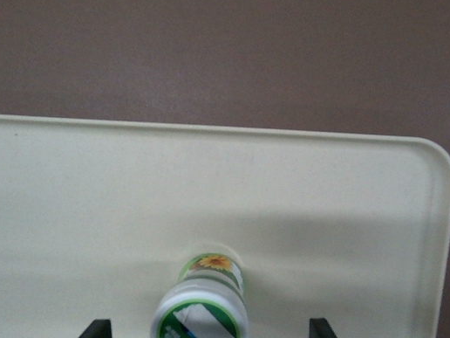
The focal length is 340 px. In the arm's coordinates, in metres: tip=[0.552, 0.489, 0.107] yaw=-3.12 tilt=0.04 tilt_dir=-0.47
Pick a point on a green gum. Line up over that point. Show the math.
Green gum: pixel (200, 332)
Going straight down, the gripper lands at: (216, 301)
Error right in the picture ≈ -0.009 m
Error up in the picture ≈ -0.017 m
Picture right, in the arm's axes = (cos(yaw), sin(yaw)) = (cos(-3.12), sin(-3.12)) = (-1.000, -0.022)
Picture up, in the arm's axes = (-sin(yaw), cos(yaw)) = (0.022, -1.000)
Move = error right × picture right + error up × picture up = -0.009 × (-1.000, -0.022) + (-0.017) × (0.022, -1.000) = (0.009, 0.017) m
Goal = tip + move = (0.552, 0.489) + (0.009, 0.017) = (0.561, 0.506) m
Distance to move = √(0.009² + 0.017²) = 0.019 m
Already lined up (within 0.02 m)? 0.019 < 0.02, so yes
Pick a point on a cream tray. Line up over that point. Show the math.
Cream tray: pixel (81, 188)
Going straight down, the gripper lands at: (216, 301)
Error right in the picture ≈ -0.110 m
Error up in the picture ≈ 0.057 m
Picture right, in the arm's axes = (cos(yaw), sin(yaw)) = (cos(-3.12), sin(-3.12)) = (-1.000, -0.022)
Picture up, in the arm's axes = (-sin(yaw), cos(yaw)) = (0.022, -1.000)
Move = error right × picture right + error up × picture up = -0.110 × (-1.000, -0.022) + 0.057 × (0.022, -1.000) = (0.111, -0.055) m
Goal = tip + move = (0.552, 0.489) + (0.111, -0.055) = (0.663, 0.434) m
Distance to move = √(0.111² + (-0.055)²) = 0.124 m
Already lined up (within 0.02 m)? 0.124 ≥ 0.02, so no
